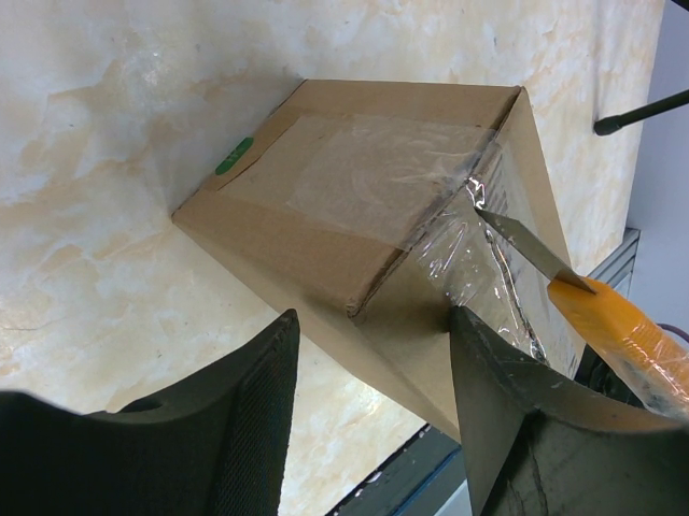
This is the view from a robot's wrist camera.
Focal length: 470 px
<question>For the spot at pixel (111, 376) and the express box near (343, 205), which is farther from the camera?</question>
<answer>spot at pixel (111, 376)</answer>
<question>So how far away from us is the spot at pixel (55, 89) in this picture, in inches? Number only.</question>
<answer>6.5</answer>
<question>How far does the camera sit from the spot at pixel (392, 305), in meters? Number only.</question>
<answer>0.129</answer>
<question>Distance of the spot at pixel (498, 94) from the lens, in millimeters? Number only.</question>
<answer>148</answer>
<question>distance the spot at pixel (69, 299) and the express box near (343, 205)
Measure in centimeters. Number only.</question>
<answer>11.8</answer>
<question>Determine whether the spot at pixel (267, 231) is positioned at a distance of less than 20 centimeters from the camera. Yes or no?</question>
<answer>yes</answer>
